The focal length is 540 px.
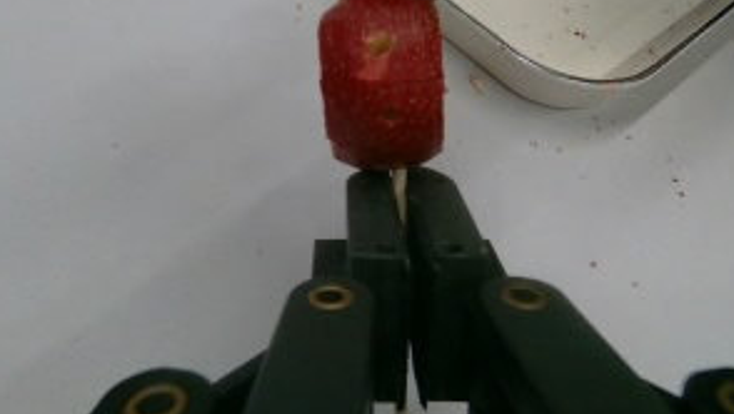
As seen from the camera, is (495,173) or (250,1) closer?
(495,173)

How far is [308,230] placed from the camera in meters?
0.139

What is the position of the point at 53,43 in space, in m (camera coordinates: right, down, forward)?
(-0.097, -0.051, 0.160)

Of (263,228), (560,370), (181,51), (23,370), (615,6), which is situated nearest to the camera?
(560,370)

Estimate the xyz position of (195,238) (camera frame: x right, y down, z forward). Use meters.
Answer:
(-0.043, 0.008, 0.134)

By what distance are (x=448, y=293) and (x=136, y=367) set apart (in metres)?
0.079

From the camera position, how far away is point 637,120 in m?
0.173

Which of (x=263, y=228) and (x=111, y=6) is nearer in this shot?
(x=263, y=228)

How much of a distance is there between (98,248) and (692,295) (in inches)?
5.90

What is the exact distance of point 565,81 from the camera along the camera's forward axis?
152 mm

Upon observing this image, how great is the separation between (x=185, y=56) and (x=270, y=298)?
0.275 feet

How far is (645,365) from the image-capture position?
0.132m

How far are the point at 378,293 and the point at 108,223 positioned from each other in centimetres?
8.9

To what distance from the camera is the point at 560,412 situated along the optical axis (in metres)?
0.051

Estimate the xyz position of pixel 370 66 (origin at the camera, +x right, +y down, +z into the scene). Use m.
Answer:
(0.000, -0.019, 0.073)

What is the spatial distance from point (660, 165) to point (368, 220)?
123mm

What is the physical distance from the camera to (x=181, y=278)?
5.05 inches

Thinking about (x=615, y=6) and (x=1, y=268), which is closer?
(x=1, y=268)

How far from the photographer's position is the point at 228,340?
0.402ft

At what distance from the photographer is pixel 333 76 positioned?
0.249ft

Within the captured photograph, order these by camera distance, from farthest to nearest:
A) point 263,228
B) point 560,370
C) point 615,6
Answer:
1. point 615,6
2. point 263,228
3. point 560,370

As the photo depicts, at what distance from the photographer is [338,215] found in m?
0.142

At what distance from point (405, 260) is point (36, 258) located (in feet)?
0.325
